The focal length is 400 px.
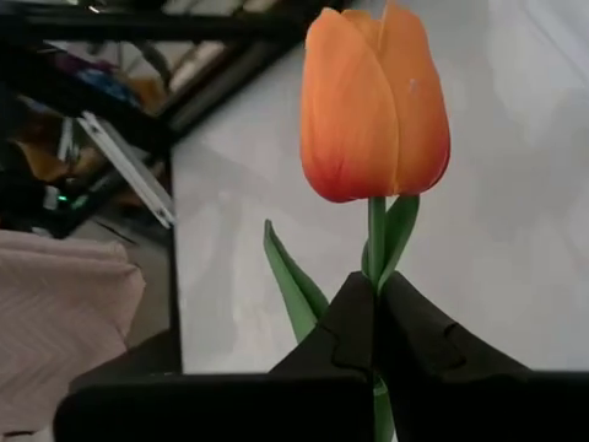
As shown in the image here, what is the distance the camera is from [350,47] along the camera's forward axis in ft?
0.290

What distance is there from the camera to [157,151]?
0.523 metres

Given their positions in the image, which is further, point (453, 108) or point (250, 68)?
point (250, 68)

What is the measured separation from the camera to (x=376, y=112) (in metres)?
0.087

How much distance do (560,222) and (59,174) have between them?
2.223ft

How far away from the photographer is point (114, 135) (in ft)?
1.557

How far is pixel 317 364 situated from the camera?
0.196 feet

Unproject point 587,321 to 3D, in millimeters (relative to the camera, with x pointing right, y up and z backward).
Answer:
(159, -55, -200)

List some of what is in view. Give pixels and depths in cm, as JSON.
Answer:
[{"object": "orange tulip", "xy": [376, 101], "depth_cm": 8.7}]

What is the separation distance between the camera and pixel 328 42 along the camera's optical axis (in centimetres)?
9.0

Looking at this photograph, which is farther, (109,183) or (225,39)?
(109,183)

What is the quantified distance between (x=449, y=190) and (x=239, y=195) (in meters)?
0.226

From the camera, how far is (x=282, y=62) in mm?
454

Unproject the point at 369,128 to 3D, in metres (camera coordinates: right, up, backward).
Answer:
(0.017, 0.021, -0.088)

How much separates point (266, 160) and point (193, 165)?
0.422 feet

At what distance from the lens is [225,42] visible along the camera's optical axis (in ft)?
1.439

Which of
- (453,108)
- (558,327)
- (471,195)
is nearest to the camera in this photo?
(558,327)

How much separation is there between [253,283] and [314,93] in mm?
300
